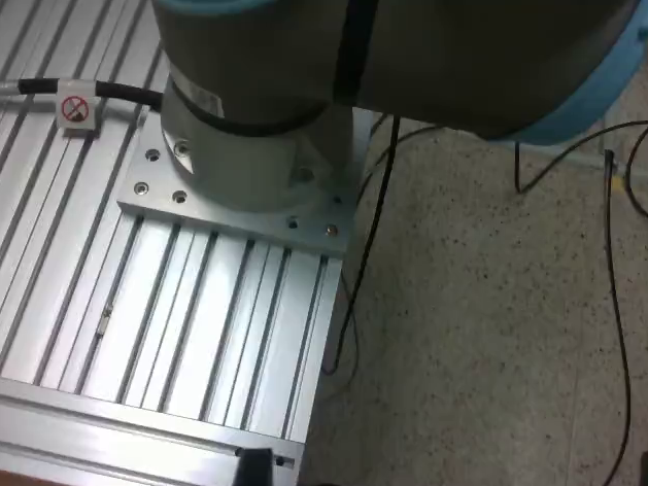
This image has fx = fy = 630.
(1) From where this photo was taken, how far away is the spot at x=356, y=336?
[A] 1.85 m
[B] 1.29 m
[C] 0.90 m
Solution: [B]
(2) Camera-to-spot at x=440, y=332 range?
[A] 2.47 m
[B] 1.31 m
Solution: [B]
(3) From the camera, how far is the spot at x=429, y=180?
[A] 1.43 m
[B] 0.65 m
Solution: [A]
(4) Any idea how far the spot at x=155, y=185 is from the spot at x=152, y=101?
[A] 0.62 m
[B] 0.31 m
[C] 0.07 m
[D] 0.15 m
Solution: [C]
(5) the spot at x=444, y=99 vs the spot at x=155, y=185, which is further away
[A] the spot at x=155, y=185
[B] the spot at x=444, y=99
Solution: [A]
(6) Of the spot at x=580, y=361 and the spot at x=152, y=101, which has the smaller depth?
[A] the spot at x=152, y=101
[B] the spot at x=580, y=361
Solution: [A]
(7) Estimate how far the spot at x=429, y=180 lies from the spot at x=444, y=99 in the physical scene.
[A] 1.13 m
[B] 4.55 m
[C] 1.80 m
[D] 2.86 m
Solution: [A]
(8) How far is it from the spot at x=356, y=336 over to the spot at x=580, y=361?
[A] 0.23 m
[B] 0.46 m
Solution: [B]
